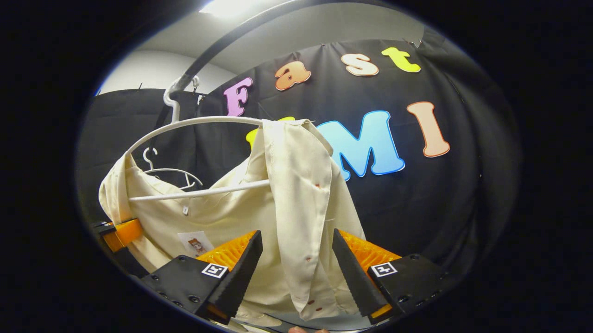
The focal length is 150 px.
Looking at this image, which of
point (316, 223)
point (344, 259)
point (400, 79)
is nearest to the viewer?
point (344, 259)

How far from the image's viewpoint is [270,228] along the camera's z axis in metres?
0.179

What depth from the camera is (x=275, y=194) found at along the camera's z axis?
0.139 meters

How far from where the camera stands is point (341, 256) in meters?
0.106

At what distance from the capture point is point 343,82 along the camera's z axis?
585 mm

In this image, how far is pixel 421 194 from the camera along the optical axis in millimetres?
486

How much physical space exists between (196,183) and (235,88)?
2.653ft

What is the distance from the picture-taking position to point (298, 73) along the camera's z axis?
0.664m

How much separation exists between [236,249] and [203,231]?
10.4cm

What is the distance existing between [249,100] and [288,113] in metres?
0.303

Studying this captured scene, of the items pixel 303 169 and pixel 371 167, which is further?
pixel 371 167

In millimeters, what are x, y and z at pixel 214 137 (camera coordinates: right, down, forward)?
(-543, -242, 836)

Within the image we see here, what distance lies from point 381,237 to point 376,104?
715 mm

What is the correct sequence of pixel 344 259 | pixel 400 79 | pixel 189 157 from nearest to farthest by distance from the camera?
pixel 344 259, pixel 400 79, pixel 189 157

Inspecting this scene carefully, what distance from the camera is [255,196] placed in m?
0.173

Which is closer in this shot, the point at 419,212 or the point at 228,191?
the point at 228,191

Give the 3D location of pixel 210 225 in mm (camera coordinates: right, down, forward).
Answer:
(-121, 87, 166)

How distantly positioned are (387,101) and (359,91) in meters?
0.144

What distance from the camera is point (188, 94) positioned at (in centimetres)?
81.9

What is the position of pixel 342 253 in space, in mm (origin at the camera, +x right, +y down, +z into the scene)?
(39, 83, 106)

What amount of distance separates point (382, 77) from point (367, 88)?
0.434 feet

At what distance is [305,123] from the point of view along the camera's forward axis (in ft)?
0.545

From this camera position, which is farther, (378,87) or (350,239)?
(378,87)
